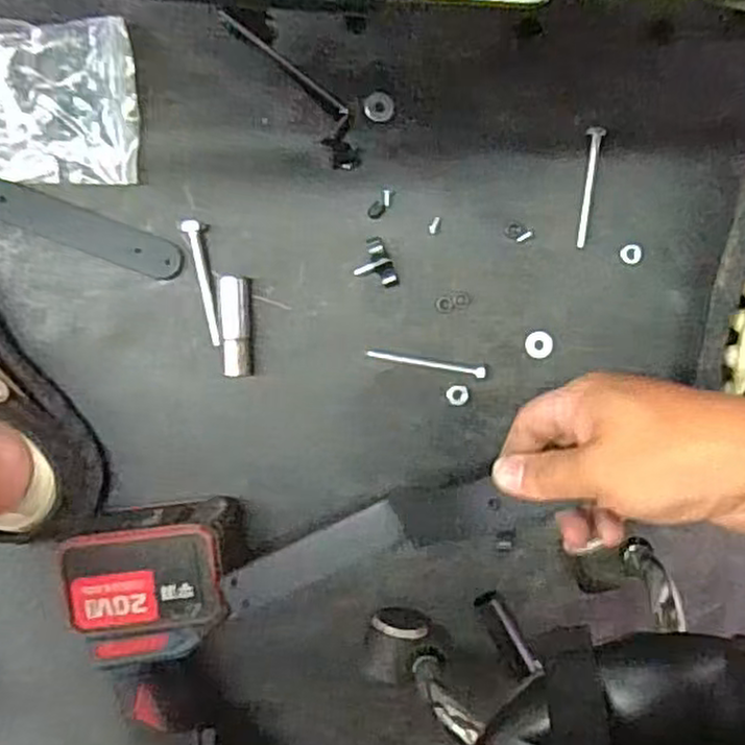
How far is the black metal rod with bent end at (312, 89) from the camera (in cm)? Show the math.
Edges: (233, 6), (358, 167)
Real size ≈ 15.8 cm
Apparent size = √((358 − 233)² + (167 − 6)²) = 204 px
Focal length ≈ 750 px
Depth = focal length × real size ÷ apparent size = 750 × 15.8 ÷ 204 = 58.1 cm
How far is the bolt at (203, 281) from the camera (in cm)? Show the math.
Edges: (185, 219), (220, 346)
Real size ≈ 10.3 cm
Apparent size = √((220 − 185)² + (346 − 219)²) = 132 px
Depth = focal length × real size ÷ apparent size = 750 × 10.3 ÷ 132 = 58.5 cm
